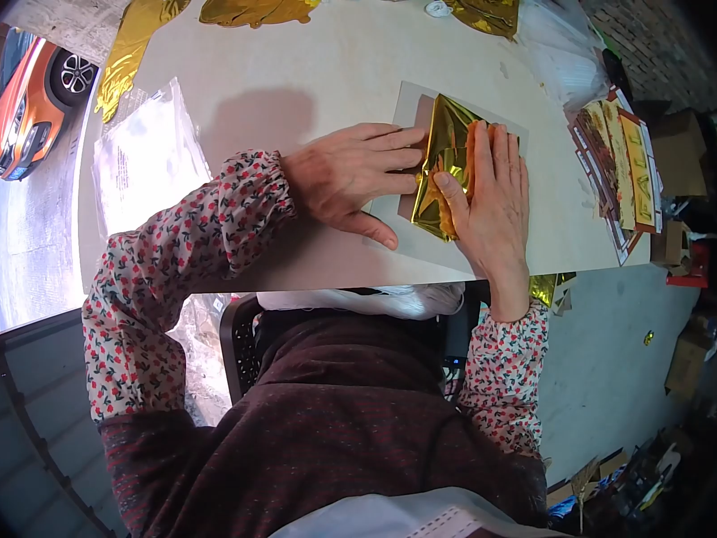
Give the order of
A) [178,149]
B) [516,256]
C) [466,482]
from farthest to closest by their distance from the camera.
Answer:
1. [178,149]
2. [516,256]
3. [466,482]

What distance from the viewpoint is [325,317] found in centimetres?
47.5

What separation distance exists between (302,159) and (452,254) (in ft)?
0.590

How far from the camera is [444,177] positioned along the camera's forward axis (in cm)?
24.0

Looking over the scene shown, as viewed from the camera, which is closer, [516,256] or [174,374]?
[174,374]

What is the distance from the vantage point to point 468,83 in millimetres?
258

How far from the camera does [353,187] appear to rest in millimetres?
238

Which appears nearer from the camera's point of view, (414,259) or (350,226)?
(350,226)

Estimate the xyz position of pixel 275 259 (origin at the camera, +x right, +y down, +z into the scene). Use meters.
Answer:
(-0.089, -0.010, 0.284)

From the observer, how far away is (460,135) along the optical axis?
0.250m

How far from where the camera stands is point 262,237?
234 mm

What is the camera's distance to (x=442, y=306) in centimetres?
44.9

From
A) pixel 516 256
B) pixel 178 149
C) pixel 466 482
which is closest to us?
pixel 466 482

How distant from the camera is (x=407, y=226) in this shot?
279 mm

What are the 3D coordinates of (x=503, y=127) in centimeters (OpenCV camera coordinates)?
(16.8, -16.0, 25.3)

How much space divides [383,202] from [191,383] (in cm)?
147.9

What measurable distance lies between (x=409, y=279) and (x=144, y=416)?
280 mm

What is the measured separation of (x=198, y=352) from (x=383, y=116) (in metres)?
1.387

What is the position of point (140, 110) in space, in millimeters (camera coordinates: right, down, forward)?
(-314, -232, 253)

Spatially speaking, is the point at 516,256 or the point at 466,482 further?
the point at 516,256

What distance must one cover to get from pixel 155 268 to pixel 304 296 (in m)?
0.311

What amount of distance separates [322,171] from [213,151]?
0.148 meters

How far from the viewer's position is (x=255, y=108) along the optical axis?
0.260m
